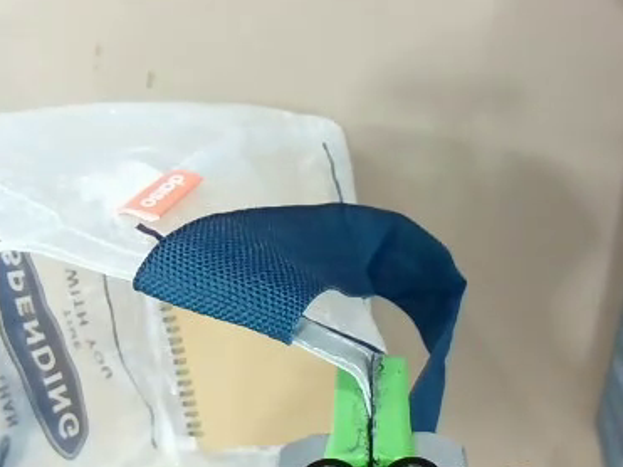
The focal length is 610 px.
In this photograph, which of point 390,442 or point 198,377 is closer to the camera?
point 390,442

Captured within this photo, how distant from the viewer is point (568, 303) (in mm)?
279

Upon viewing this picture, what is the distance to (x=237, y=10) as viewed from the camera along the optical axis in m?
0.33

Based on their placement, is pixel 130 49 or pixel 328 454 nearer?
pixel 328 454

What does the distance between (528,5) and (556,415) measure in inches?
8.07

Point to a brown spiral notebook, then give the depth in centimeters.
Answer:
(257, 390), 32.0 centimeters

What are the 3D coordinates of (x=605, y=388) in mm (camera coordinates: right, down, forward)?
(144, 75, 270)

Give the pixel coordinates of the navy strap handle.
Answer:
(291,272)

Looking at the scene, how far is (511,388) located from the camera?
0.29 m

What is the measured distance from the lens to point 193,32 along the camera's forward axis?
0.34 m

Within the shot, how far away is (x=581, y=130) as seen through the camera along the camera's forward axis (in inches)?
10.82

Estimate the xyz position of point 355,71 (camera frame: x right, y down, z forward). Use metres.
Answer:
(0.023, -0.084, 0.310)

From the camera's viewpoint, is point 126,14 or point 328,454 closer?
point 328,454

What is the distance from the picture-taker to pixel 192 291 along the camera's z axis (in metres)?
0.14

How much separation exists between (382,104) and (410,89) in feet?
0.05

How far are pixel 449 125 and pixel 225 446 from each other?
0.685 feet

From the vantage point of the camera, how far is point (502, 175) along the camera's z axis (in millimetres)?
288

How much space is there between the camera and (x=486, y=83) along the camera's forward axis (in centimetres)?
28.9

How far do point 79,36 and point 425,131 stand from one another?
0.23 metres
